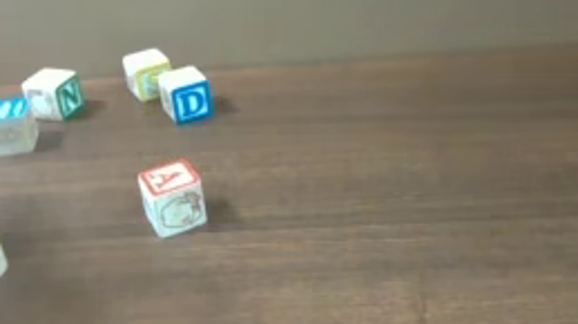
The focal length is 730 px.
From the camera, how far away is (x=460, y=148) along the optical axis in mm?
490

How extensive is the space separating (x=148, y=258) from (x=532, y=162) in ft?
0.822

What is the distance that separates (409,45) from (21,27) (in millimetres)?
333

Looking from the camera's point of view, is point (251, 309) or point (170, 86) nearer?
point (251, 309)

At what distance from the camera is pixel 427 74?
23.21 inches

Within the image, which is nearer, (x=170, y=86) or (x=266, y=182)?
(x=266, y=182)

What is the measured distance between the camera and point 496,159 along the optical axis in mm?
472

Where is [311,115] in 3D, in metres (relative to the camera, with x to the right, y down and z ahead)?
(0.018, -0.036, 0.549)

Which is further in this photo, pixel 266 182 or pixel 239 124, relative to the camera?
pixel 239 124

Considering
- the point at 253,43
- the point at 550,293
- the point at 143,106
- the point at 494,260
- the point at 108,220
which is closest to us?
the point at 550,293

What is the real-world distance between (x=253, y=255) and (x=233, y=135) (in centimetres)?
14.1

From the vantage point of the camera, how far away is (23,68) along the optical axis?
646 mm

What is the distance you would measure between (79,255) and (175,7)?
0.864 feet

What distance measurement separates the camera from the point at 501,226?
1.360 feet

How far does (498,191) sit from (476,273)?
3.15 inches

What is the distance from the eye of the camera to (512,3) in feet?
1.992

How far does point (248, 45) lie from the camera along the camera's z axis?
633mm

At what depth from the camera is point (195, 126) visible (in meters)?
0.546

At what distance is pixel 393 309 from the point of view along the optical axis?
1.202 feet

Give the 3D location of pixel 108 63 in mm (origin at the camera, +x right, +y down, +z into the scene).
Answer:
(-157, -87, 644)

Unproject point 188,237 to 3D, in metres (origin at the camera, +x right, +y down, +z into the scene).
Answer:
(-0.058, 0.044, 0.431)

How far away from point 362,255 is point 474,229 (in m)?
0.068

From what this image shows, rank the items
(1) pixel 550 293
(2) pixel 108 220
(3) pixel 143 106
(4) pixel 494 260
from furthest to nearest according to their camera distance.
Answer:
1. (3) pixel 143 106
2. (2) pixel 108 220
3. (4) pixel 494 260
4. (1) pixel 550 293
